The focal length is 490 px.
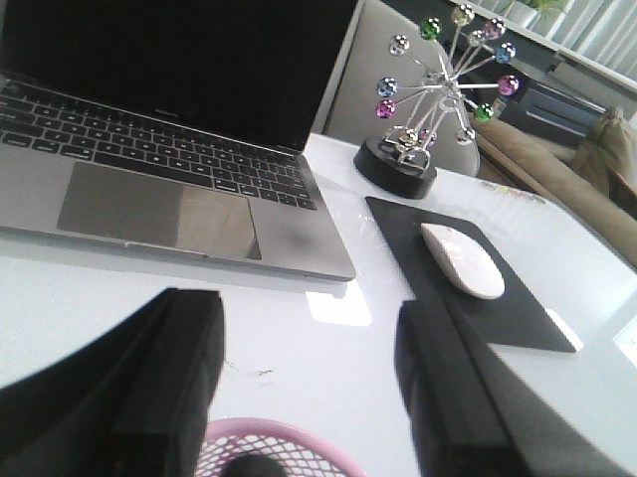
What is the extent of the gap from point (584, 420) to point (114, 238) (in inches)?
14.78

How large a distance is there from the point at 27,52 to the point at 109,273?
0.254m

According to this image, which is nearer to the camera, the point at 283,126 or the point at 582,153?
the point at 283,126

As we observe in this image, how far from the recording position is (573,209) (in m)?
1.230

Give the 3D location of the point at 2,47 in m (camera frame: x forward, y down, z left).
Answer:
(0.427, -0.147, 0.275)

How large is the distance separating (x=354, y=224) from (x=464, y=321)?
391mm

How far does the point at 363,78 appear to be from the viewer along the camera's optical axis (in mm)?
855

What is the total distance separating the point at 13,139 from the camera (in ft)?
1.195

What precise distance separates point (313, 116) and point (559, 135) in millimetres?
1628

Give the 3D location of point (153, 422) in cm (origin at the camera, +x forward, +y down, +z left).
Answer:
(7.1, 3.0, 2.4)

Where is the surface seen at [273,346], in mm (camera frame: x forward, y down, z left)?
(314, 84, 30)

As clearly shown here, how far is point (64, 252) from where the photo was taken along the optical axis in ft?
1.007

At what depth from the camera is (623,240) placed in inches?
43.89

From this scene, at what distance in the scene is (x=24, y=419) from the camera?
2.55 inches

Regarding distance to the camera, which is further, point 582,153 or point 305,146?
point 582,153

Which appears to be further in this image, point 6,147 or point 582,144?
point 582,144

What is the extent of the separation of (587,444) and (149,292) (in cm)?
28.1

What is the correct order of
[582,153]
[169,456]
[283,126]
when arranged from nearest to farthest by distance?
[169,456] → [283,126] → [582,153]

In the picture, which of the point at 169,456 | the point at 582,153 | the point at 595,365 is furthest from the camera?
the point at 582,153

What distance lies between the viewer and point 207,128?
1.684 feet

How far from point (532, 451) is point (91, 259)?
11.82 inches

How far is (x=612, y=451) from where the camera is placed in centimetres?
36.6

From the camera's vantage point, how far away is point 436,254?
48.4 centimetres
